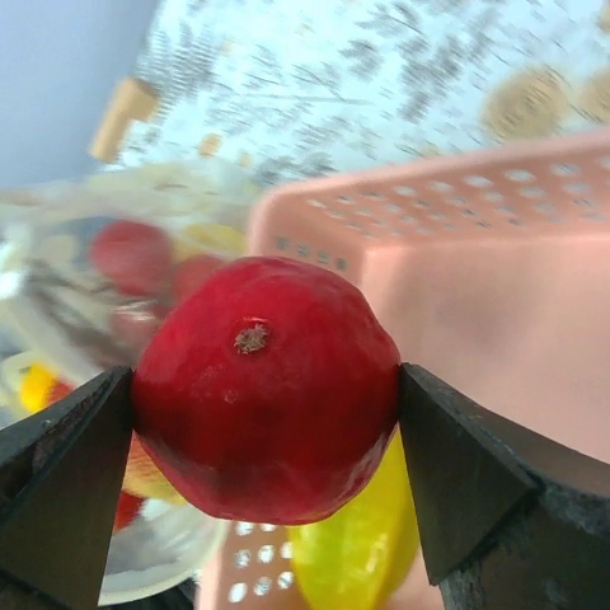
1. Splitting the image down the middle and listing items per half, on which half's list, left or right, does the pink basket at (571, 266) not appear?
left
2. Turning the camera which way, left or right, would succeed in moving the pink basket at (571, 266) toward the centre of the frame?
right
